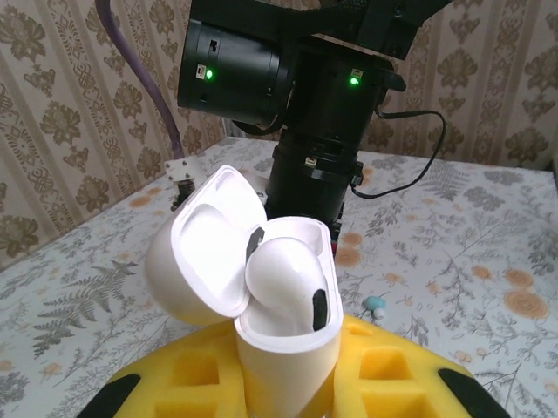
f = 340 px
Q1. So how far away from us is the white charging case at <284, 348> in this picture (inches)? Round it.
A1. About 2 inches from the camera.

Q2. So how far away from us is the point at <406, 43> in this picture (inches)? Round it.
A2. About 7 inches from the camera.

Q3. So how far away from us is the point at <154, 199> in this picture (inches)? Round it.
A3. About 25 inches from the camera.

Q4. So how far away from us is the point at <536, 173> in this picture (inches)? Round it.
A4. About 23 inches from the camera.

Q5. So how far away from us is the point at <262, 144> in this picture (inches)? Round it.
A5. About 33 inches from the camera.

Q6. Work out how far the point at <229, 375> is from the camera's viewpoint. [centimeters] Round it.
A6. I'd say 6 centimeters.

